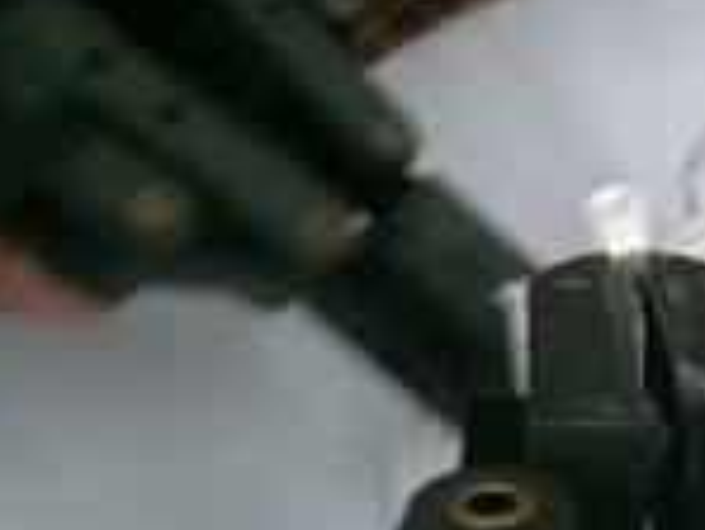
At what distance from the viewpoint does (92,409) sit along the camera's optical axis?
0.24m

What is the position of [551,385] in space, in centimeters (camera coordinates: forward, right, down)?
(8.2, 1.6, 1.0)

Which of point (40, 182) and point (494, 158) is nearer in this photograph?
point (40, 182)

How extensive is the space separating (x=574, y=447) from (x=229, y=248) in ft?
0.25

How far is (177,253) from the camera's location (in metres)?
0.14

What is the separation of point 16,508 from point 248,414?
5.2cm

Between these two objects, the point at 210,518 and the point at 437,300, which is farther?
the point at 210,518

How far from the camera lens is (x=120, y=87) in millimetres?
136

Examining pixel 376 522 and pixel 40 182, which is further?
pixel 376 522

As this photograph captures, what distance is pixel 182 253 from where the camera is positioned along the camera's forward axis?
0.14m

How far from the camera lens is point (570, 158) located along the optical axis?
0.23 metres

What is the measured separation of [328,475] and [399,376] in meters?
0.06

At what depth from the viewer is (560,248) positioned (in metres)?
0.22

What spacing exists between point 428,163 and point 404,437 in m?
0.07

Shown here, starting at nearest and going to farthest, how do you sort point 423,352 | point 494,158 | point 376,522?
point 423,352
point 376,522
point 494,158

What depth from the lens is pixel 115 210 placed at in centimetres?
13.1

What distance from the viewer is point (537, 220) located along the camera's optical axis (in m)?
0.22

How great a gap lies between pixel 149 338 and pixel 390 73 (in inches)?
3.31

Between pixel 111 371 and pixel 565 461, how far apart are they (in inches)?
7.02

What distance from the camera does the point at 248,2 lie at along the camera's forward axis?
0.506ft

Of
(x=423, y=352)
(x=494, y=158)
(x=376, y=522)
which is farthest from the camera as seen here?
(x=494, y=158)

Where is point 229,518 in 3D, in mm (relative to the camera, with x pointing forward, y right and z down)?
(212, -23, 51)

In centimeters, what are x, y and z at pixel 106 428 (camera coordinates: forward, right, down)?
(23.4, -5.1, 3.5)
